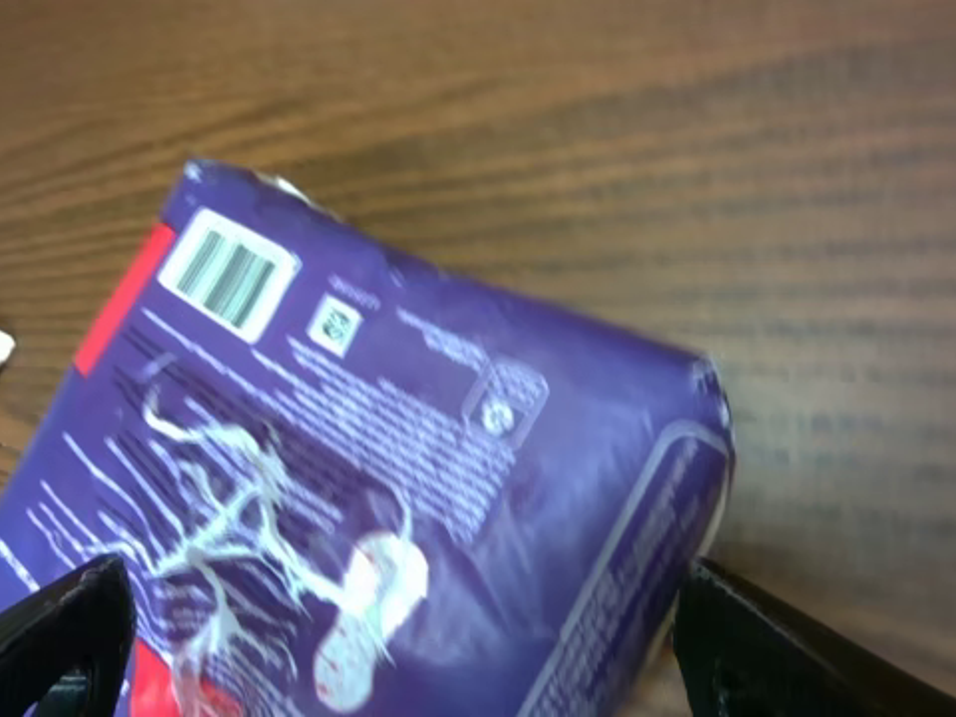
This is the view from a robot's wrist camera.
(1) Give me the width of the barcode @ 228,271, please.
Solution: 1.9 cm.
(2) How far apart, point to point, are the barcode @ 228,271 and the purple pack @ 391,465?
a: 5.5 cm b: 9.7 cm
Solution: a
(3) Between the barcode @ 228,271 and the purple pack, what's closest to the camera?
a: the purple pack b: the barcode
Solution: a
